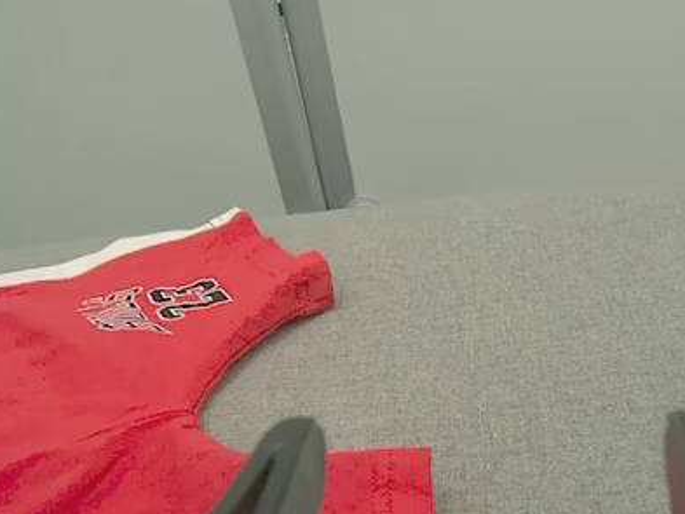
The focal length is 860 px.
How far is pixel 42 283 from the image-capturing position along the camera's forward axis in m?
0.42

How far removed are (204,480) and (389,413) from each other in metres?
0.07

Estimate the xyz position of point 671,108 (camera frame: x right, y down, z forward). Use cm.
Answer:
(29.4, -13.2, 74.6)

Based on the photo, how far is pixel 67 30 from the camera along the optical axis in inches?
30.13

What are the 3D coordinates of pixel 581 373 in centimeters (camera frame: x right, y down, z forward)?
(8.6, 4.2, 29.5)

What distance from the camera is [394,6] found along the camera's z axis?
2.415 ft

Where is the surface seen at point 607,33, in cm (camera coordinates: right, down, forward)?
(22.6, -18.8, 72.5)

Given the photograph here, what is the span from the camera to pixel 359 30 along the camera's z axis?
2.455ft

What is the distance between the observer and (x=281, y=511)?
85mm

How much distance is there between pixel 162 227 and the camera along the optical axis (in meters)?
0.83

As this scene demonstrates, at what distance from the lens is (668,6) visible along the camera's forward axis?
70.9cm

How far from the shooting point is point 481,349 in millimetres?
320

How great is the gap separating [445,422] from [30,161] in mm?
636

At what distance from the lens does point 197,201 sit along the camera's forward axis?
0.82m
